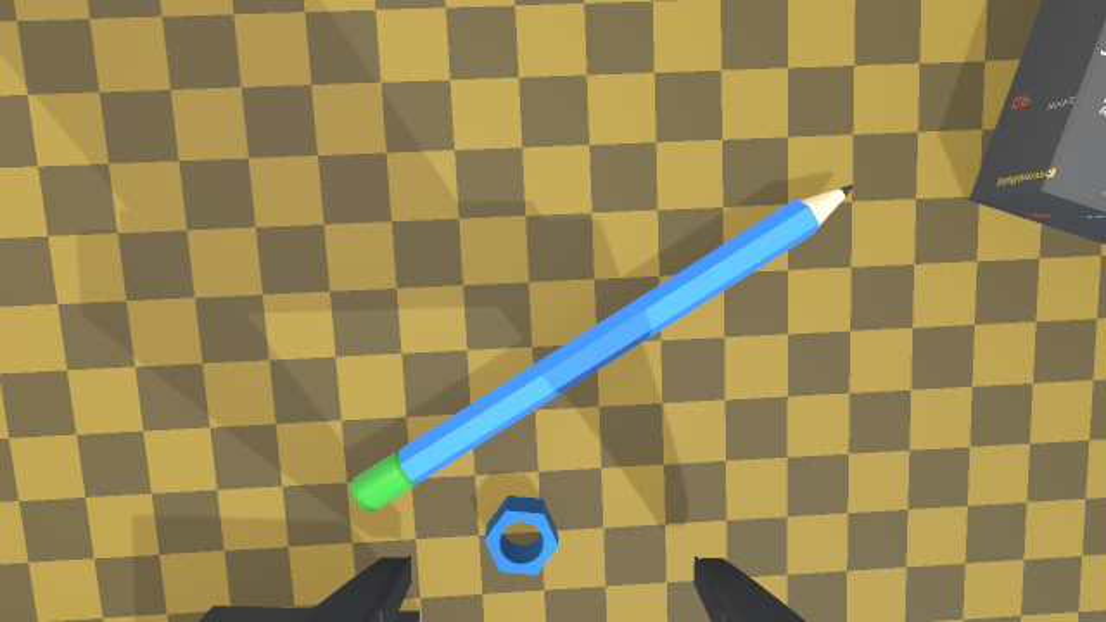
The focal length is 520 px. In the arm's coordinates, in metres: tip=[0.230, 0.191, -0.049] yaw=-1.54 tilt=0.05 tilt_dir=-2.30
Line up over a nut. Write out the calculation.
Nut: pixel (519, 553)
Where the gripper would land: (551, 547)
Error right in the picture ~ -0.009 m
Error up in the picture ~ 0.000 m
Picture right, in the arm's axes = (cos(yaw), sin(yaw)) = (cos(-1.54), sin(-1.54)) = (0.031, -1.000)
Picture up, in the arm's axes = (-sin(yaw), cos(yaw)) = (1.000, 0.031)
Move = error right * picture right + error up * picture up = -0.009 * (0.031, -1.000) + 0.000 * (1.000, 0.031) = (0.000, 0.009) m
Goal = tip + move = (0.230, 0.191) + (0.000, 0.009) = (0.230, 0.200) m
Length of the move = sqrt(0.000**2 + 0.009**2) = 0.009 m
Lined up already (within 0.02 m)? 0.009 < 0.02, so yes
